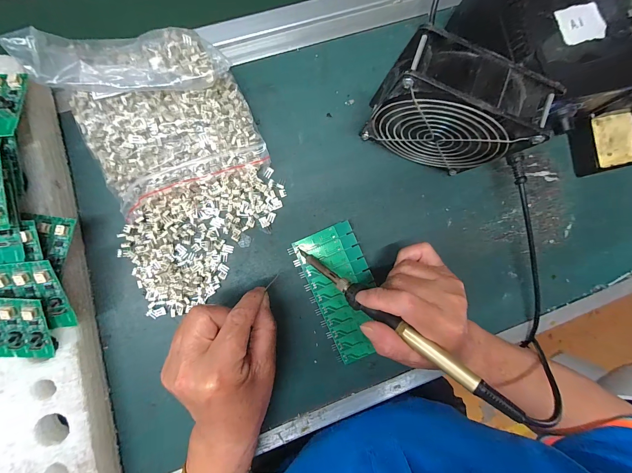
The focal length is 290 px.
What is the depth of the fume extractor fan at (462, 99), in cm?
25.5
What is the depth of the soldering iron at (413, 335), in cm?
23.8
